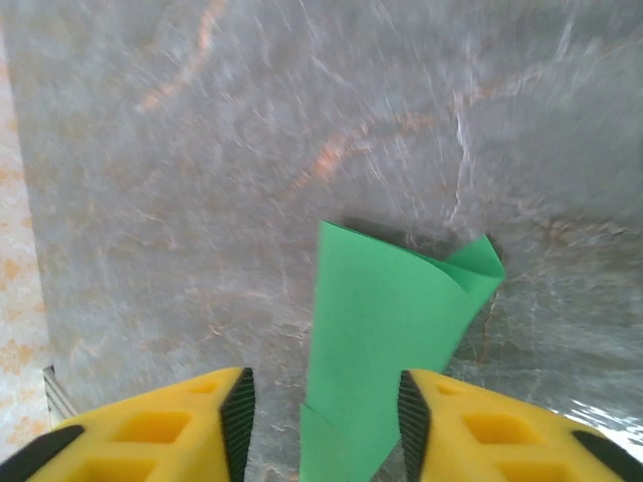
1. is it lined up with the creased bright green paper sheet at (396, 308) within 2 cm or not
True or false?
False
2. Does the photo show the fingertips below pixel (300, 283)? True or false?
True
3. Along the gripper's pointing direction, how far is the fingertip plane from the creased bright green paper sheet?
Roughly 5.3 cm
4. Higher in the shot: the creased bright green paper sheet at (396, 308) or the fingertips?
The creased bright green paper sheet at (396, 308)
